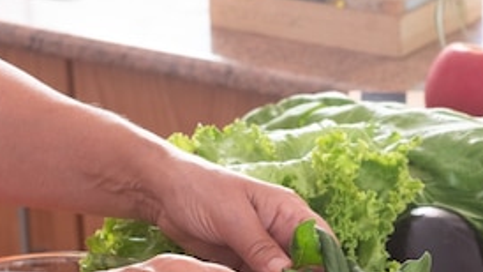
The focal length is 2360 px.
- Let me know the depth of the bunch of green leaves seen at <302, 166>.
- It's about 61.4 inches away.
